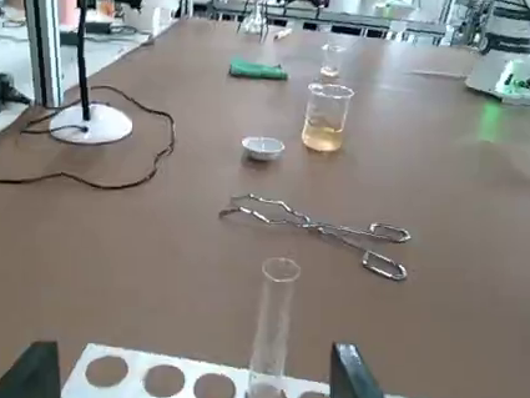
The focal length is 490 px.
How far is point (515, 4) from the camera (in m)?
1.157
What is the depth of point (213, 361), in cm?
40.4
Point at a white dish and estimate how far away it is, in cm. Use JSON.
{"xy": [261, 149], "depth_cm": 76.6}
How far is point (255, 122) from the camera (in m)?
0.924
